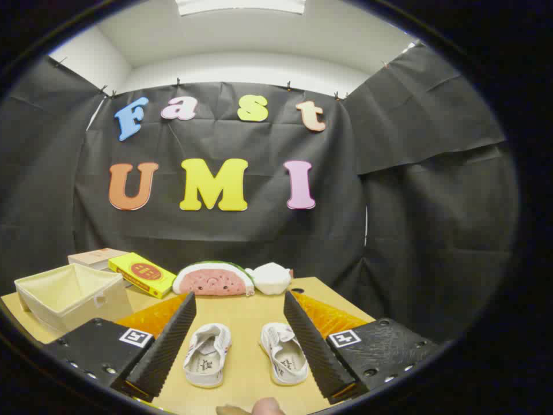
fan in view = nope
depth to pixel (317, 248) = 101 cm
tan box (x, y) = (94, 257)
